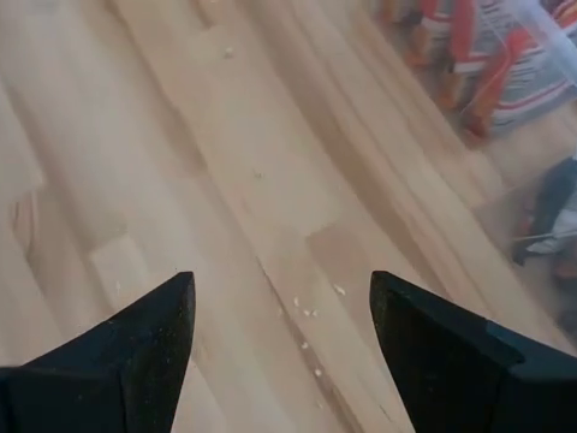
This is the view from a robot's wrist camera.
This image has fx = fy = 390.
1. Kindly provide the distance between the spot at pixel <190, 196> and the spot at pixel <333, 45>. I need it in inches.
9 inches.
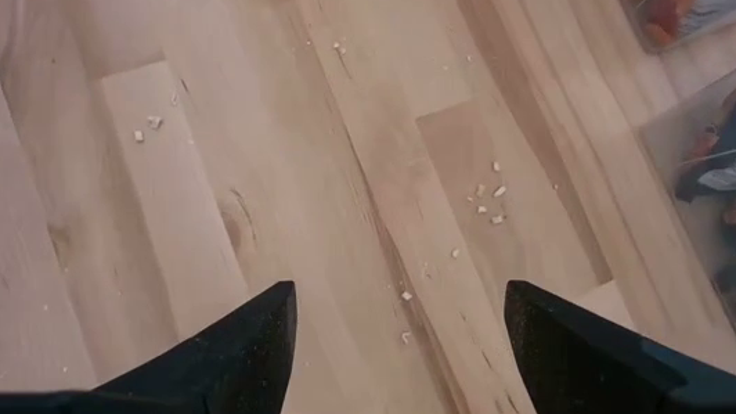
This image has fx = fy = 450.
2. Kindly provide the distance between the spot at pixel <655, 162> and the spot at pixel <318, 144>. I need it in inches.
10 inches.
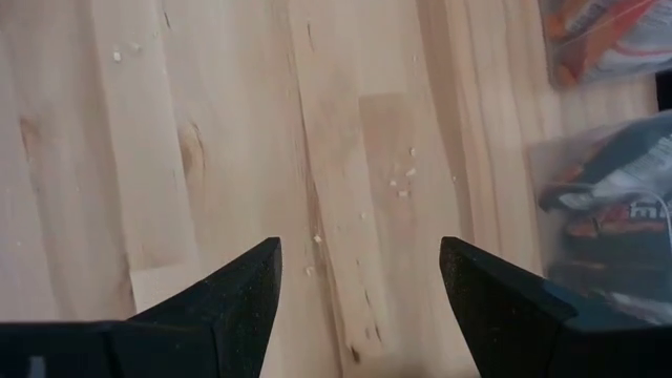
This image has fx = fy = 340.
3. Kindly provide the distance between the spot at pixel <61, 135> and the spot at pixel <163, 195>. I need it in inches.
3 inches.
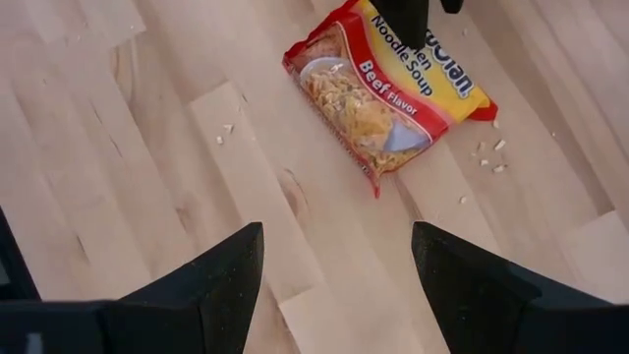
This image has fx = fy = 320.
4. Kindly provide the distance between the spot at pixel <437, 222> and the spot at pixel <514, 121>. I need it in inches.
4 inches.
